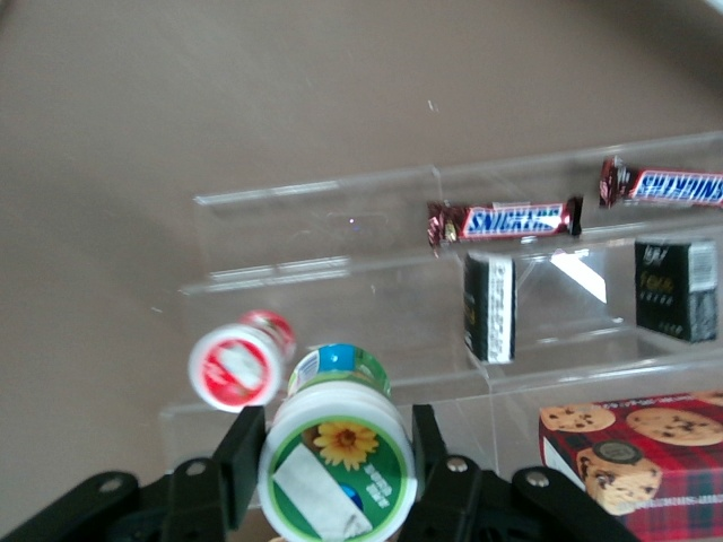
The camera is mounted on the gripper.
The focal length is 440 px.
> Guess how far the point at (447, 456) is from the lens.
About 10.9 cm.
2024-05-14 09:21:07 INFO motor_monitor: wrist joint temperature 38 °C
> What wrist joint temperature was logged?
38 °C
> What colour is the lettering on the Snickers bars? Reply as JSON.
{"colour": "blue"}
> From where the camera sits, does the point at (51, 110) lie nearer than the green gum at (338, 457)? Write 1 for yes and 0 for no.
0
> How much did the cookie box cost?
Can't tell from the photo.
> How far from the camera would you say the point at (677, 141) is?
About 43.6 cm.
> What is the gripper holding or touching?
It has a white tub with a green flower label between its fingers.
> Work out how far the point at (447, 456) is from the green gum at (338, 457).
About 4.5 cm.
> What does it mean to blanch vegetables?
Boil briefly, then chill in ice water.
